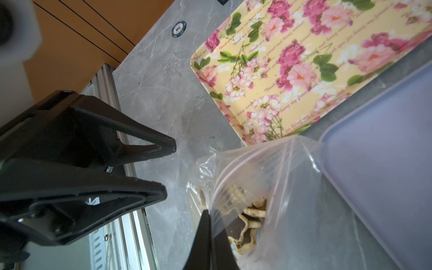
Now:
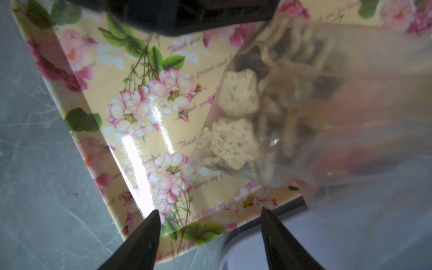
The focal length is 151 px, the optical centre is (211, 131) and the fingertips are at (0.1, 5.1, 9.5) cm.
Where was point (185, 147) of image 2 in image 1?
[269, 91]
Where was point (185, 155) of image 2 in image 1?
[270, 95]
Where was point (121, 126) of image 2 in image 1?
[232, 94]
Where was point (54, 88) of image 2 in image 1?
[205, 85]
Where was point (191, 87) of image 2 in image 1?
[265, 61]
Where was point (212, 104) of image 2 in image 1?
[280, 63]
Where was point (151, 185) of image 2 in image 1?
[253, 118]
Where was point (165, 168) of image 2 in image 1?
[260, 106]
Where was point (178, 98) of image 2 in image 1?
[259, 69]
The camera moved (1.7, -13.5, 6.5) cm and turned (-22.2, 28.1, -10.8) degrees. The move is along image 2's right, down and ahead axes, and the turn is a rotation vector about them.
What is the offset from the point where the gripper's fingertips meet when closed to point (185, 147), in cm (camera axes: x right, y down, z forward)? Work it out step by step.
In image 1: (269, 91)
Lens distortion: small
Without the rotation = (269, 91) rotated by (22.2, -28.1, 10.8) degrees = (208, 30)
Parallax in y = 30 - 147 = -117 px
Pixels from centre = 30 - 131 = -101 px
Depth = (focal length * move down - pixels from centre * move ahead) / parallax = (151 * (-13.5) - (-101) * 6.5) / (-117) = (-2038.5 - (-656.5)) / (-117) = -1382 / (-117) = 11.8 cm
Right of the camera = (x - centre x) * depth / focal length = (185 - 211) * 11.8 / 151 = -2.0 cm
Down from the camera = (y - centre y) * depth / focal length = (147 - 131) * 11.8 / 151 = 1.3 cm
Offset = (right, down, depth) - fingertips = (-2.0, 1.3, 11.8) - (0.1, 5.1, 9.5) = (-2.1, -3.8, 2.3) cm
Is that point where the fingertips would close? no
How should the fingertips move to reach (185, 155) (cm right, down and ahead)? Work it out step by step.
In image 1: (270, 95)
Lens distortion: small
Without the rotation = (270, 95) rotated by (22.2, -28.1, 10.8) degrees = (208, 35)
Parallax in y = 35 - 155 = -120 px
Pixels from centre = 35 - 131 = -96 px
Depth = (focal length * move down - pixels from centre * move ahead) / parallax = (151 * (-13.5) - (-96) * 6.5) / (-120) = (-2038.5 - (-624)) / (-120) = -1414.5 / (-120) = 11.8 cm
Right of the camera ≈ -2.0 cm
Down from the camera ≈ 1.7 cm
Offset = (right, down, depth) - fingertips = (-2.0, 1.7, 11.8) - (0.1, 5.1, 9.5) = (-2.1, -3.4, 2.3) cm
Is that point where the fingertips would close? no
